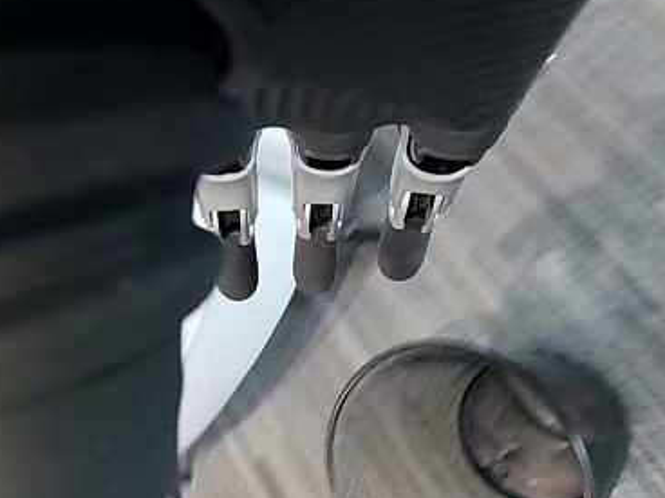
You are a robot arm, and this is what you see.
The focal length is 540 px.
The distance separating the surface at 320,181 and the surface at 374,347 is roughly 59.5 centimeters.
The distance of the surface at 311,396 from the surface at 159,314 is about 74.6 centimeters.
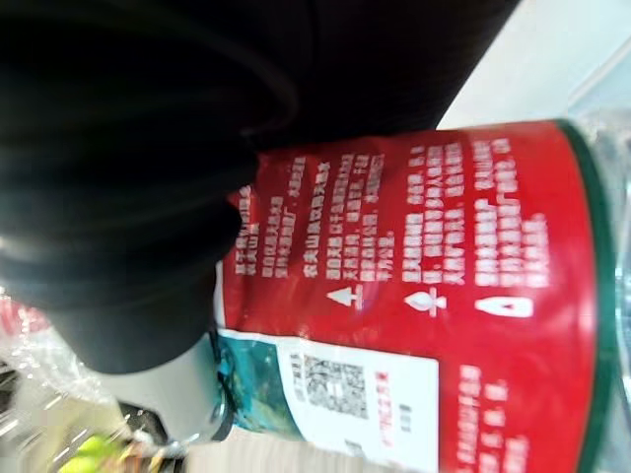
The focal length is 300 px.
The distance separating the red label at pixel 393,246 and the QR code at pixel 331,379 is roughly 3.1 centimeters.
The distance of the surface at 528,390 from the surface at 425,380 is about 1.7 centimeters.
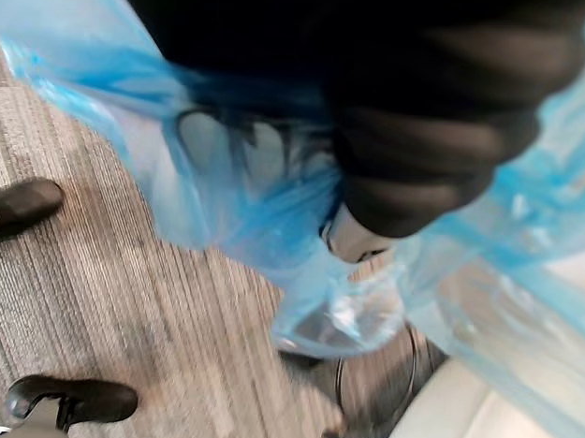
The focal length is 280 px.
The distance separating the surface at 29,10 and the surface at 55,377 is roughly 56.5 centimeters.
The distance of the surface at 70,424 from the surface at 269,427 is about 39.3 centimeters.
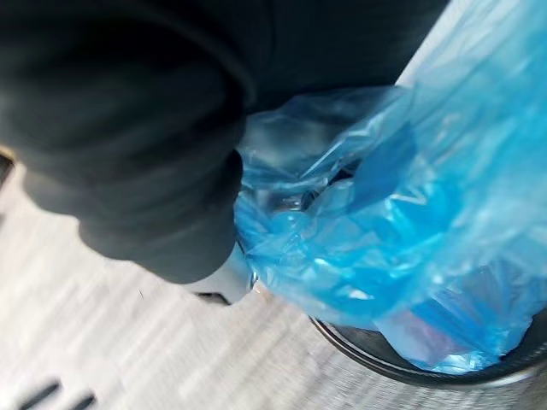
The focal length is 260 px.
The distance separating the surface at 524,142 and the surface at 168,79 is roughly 17.3 centimeters.
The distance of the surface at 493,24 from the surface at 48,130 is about 20.5 centimeters.
